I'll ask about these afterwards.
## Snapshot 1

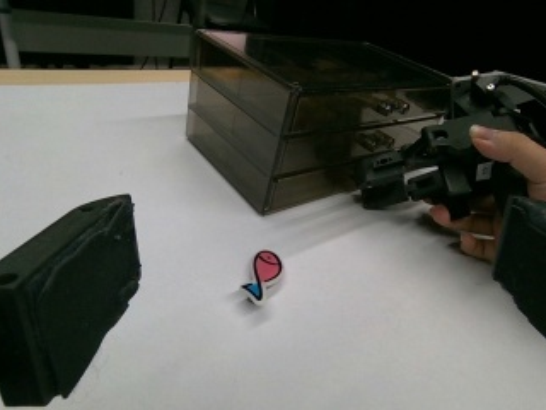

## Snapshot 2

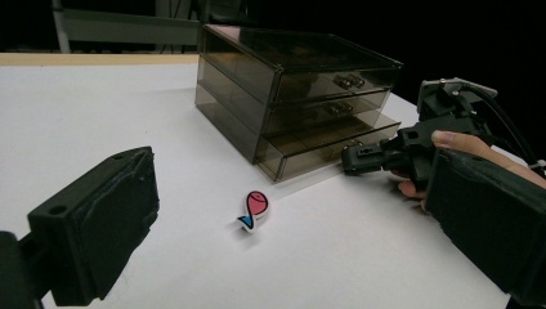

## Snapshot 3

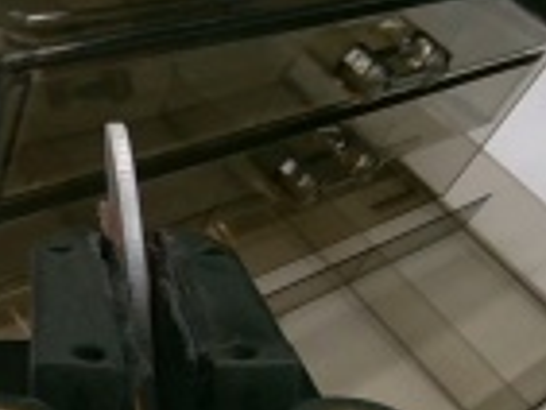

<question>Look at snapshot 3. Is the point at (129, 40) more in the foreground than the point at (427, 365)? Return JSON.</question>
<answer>{"answer": true}</answer>
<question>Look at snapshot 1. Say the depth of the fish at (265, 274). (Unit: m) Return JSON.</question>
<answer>{"answer_m": 0.237}</answer>
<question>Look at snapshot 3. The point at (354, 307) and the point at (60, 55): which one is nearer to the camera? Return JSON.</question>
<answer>{"answer": "point at (60, 55)"}</answer>
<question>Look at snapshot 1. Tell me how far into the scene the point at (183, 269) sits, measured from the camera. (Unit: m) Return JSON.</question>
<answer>{"answer_m": 0.235}</answer>
